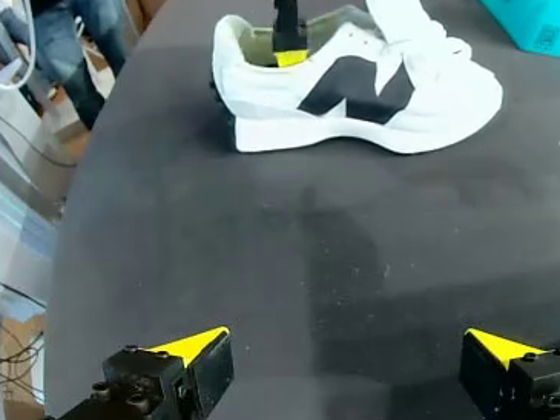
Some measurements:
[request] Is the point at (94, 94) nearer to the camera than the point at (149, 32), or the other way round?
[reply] The point at (149, 32).
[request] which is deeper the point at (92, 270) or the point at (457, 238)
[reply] The point at (92, 270).
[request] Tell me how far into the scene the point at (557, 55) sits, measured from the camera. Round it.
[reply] 34 cm.
